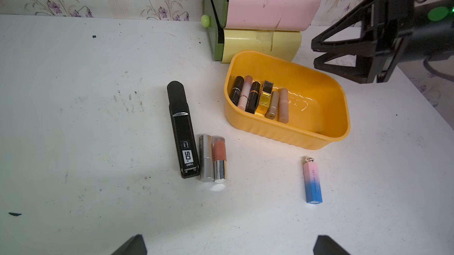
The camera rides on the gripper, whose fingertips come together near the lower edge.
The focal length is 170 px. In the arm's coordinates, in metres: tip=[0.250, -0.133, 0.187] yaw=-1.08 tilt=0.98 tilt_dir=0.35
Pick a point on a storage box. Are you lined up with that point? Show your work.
Storage box: at (318, 126)
Spot straight below the gripper: (210, 246)
Error right in the image ≈ 0.226 m
Error up in the image ≈ 0.225 m
Image right, in the arm's axes = (cos(yaw), sin(yaw)) = (cos(-1.08), sin(-1.08)) = (0.471, -0.882)
Image up, in the arm's axes = (-sin(yaw), cos(yaw)) = (0.882, 0.471)
Move = error right · image right + error up · image up = 0.226 · (0.471, -0.882) + 0.225 · (0.882, 0.471) = (0.305, -0.093) m
Goal = tip + move = (0.250, -0.133) + (0.305, -0.093) = (0.555, -0.226) m
Length of the move = √(0.305² + (-0.093)²) = 0.319 m
Lined up (within 0.02 m)? 0.319 ≥ 0.02, so no
